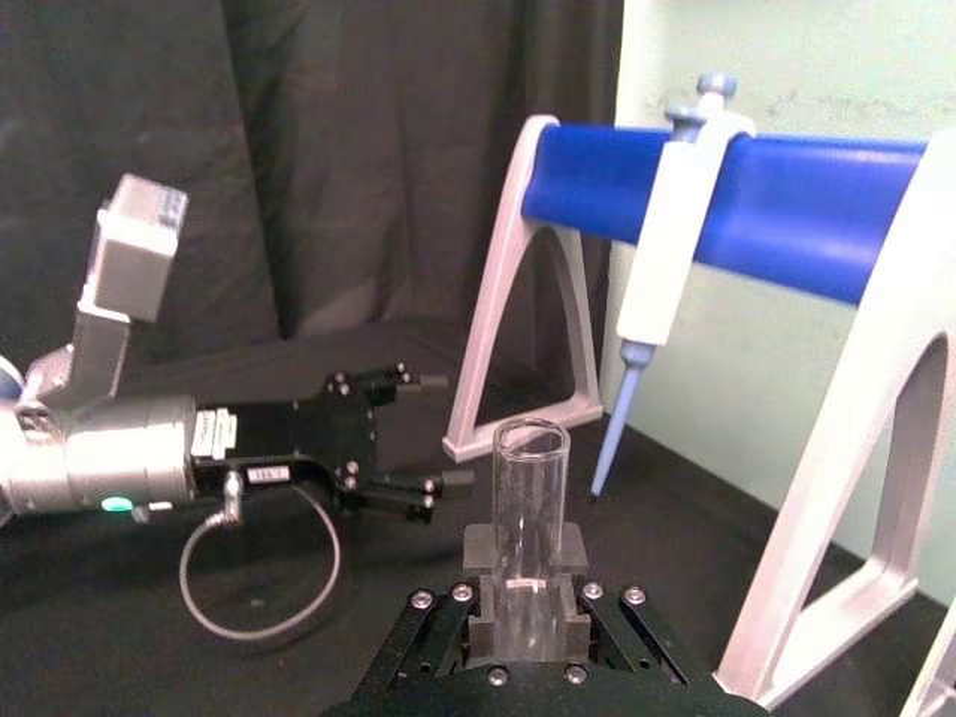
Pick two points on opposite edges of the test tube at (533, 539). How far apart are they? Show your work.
Actual size ≈ 1.6 cm
Opposite edges: (497, 539), (561, 540)
Size in pixels = √((561 − 497)² + (540 − 539)²) = 64 px
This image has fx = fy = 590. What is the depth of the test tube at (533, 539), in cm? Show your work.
Distance = focal length × actual size ÷ size in pixels = 590 × 1.6 ÷ 64 = 14.8 cm
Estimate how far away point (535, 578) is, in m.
0.144
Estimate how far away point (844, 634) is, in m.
0.337
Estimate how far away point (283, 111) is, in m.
0.645
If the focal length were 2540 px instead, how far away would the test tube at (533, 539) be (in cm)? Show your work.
Distance = focal length × actual size ÷ size in pixels = 2540 × 1.6 ÷ 64 = 63.5 cm
